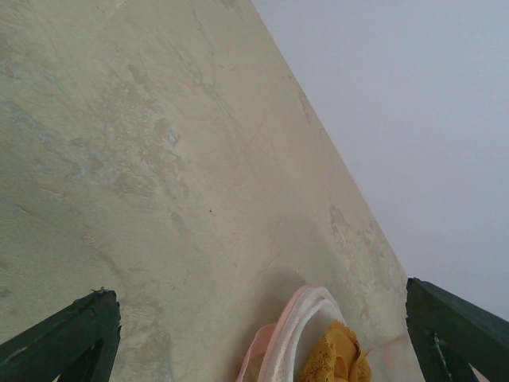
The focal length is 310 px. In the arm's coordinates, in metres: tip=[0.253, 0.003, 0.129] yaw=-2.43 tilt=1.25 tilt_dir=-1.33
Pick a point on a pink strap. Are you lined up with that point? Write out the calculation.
Pink strap: at (257, 349)
Where the gripper would land, going straight down: (71, 336)
Gap right in the picture ≈ 0.135 m
Gap up in the picture ≈ 0.004 m
Picture right, in the arm's axes = (cos(yaw), sin(yaw)) = (cos(-2.43), sin(-2.43)) = (-0.757, -0.653)
Picture up, in the arm's axes = (-sin(yaw), cos(yaw)) = (0.653, -0.757)
Move = gap right × picture right + gap up × picture up = 0.135 × (-0.757, -0.653) + 0.004 × (0.653, -0.757) = (-0.100, -0.091) m
Goal = tip + move = (0.253, 0.003) + (-0.100, -0.091) = (0.153, -0.088) m
Length of the move = √((-0.100)² + (-0.091)²) = 0.135 m
Lined up (within 0.02 m)? 0.135 ≥ 0.02, so no
